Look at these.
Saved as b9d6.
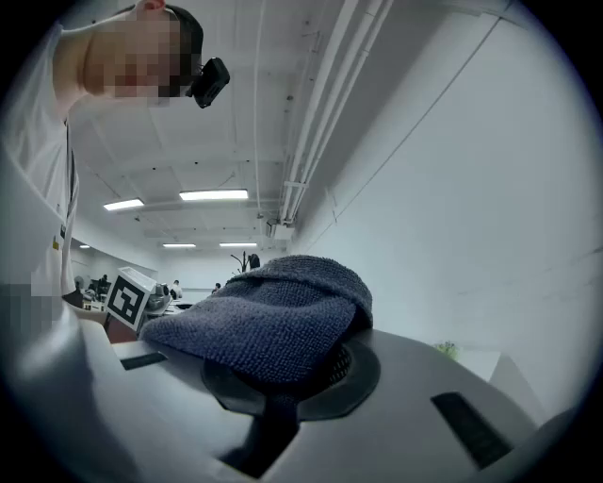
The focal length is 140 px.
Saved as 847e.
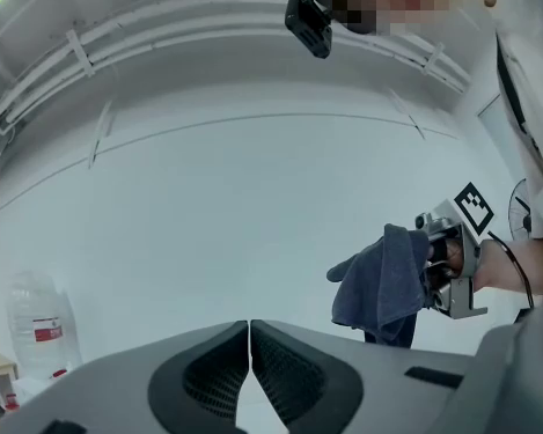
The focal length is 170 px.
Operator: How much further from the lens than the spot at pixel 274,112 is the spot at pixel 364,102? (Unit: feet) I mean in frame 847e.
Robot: ~0.8 feet
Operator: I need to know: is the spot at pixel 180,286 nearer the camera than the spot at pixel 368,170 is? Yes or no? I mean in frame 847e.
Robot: Yes
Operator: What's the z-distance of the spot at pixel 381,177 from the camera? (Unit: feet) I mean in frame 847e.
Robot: ~3.1 feet
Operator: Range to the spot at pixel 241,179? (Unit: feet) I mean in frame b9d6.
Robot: ~9.2 feet
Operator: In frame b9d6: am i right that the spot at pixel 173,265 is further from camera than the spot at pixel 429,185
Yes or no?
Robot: Yes
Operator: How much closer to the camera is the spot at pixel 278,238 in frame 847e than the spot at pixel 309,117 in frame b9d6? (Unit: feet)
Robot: 1.3 feet
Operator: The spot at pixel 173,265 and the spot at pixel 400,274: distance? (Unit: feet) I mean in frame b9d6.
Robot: ~22.2 feet
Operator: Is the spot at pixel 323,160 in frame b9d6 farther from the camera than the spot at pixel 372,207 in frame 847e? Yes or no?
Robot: Yes
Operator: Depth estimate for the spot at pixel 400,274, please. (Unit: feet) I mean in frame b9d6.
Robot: ~3.1 feet
